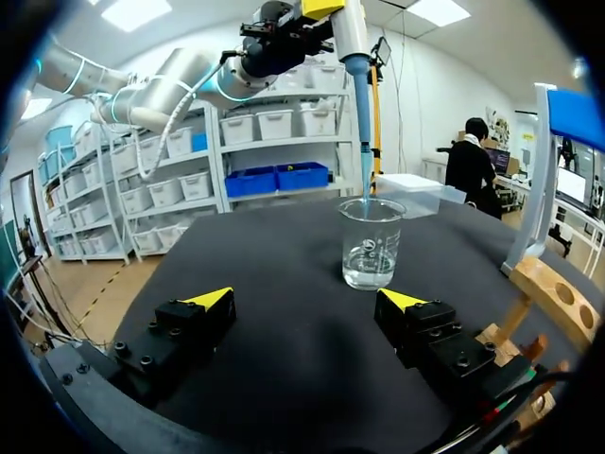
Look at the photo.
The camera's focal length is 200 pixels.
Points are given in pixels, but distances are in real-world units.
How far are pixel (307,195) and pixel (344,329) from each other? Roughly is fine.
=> They're about 195 cm apart.
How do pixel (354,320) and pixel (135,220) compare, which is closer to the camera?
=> Pixel (354,320) is nearer the lens.
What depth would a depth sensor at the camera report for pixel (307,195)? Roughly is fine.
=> Pixel (307,195) sits about 206 cm away.
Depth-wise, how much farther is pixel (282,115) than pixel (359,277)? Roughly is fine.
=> Around 123 cm, I think.
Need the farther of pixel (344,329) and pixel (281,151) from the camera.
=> Pixel (281,151) lies farther out.
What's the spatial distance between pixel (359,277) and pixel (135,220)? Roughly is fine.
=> ~248 cm
